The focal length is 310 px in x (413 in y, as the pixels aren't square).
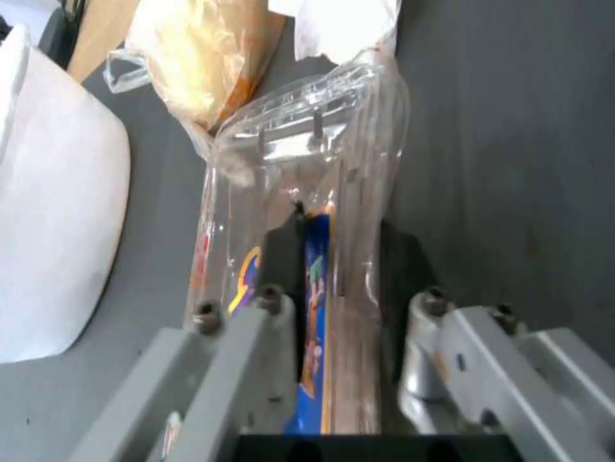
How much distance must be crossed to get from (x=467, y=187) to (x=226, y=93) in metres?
0.136

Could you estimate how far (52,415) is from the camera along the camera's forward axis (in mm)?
274

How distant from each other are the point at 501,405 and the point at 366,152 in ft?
0.276

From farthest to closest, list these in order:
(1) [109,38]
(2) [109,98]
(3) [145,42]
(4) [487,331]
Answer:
(1) [109,38]
(2) [109,98]
(3) [145,42]
(4) [487,331]

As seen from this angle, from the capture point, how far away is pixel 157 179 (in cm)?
24.8

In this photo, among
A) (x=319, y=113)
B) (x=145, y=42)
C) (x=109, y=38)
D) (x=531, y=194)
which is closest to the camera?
(x=531, y=194)

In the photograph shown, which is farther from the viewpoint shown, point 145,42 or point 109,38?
point 109,38

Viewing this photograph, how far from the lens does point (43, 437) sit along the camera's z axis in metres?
0.275

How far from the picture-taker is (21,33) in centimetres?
23.3

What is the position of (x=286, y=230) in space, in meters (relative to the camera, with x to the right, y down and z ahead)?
(-0.008, 0.000, 0.114)

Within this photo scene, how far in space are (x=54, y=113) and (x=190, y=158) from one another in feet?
0.345

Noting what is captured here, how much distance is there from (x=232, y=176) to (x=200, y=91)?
5.0 cm

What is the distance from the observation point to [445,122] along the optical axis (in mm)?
126

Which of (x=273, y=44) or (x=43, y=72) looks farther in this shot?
(x=43, y=72)

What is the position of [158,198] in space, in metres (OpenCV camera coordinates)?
(-0.117, -0.020, 0.242)

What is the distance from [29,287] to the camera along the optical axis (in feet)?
0.716

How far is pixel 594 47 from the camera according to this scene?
0.103 metres

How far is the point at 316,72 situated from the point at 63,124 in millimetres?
201

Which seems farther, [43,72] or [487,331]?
[43,72]

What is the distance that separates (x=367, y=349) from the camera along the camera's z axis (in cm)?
11.2

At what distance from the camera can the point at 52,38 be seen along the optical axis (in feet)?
1.846

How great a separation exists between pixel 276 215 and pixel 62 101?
208mm

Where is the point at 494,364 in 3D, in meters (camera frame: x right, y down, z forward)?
(0.038, 0.020, 0.064)
